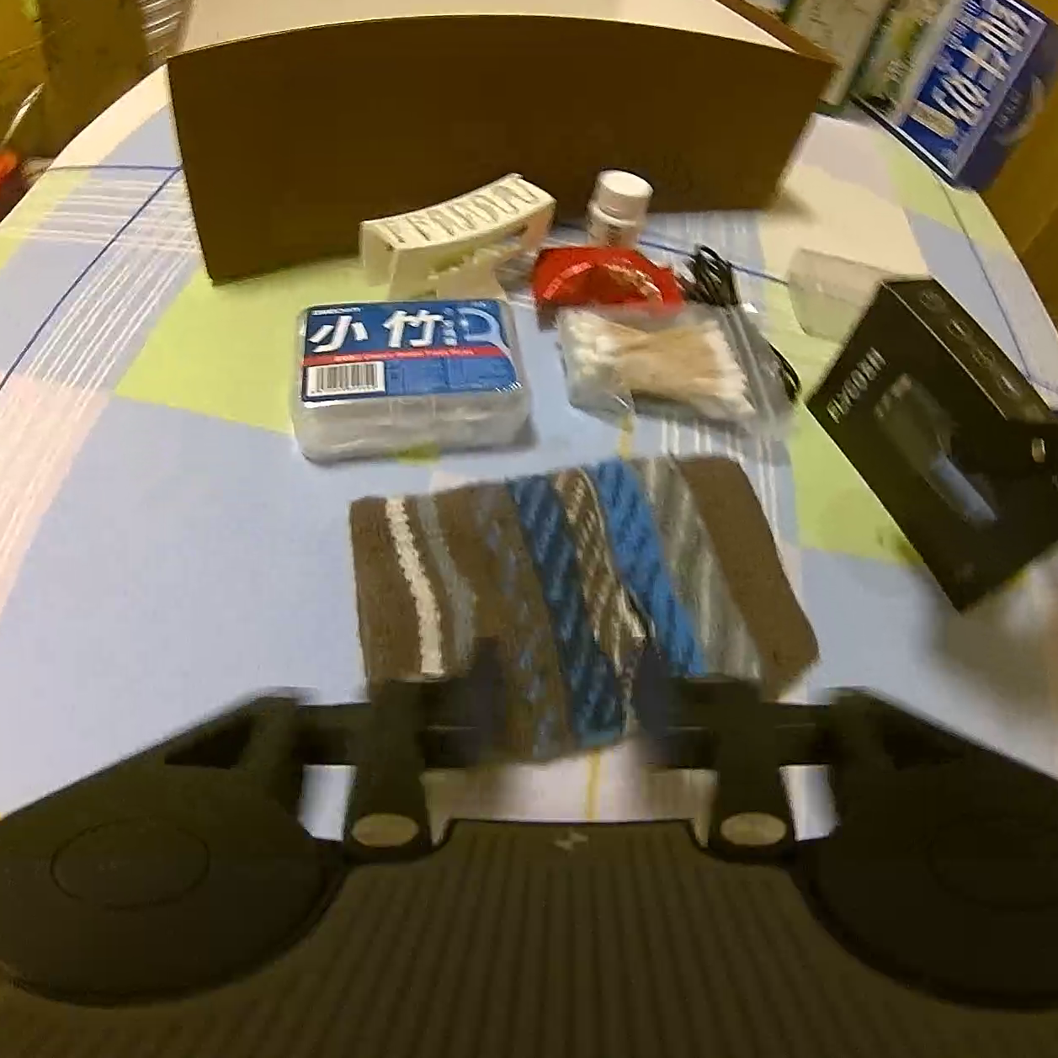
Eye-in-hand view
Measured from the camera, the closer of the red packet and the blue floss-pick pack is the blue floss-pick pack.
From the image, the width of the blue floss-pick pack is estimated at 7.9 cm.
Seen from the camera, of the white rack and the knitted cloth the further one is the white rack.
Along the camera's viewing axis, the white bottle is 28.1 cm out.
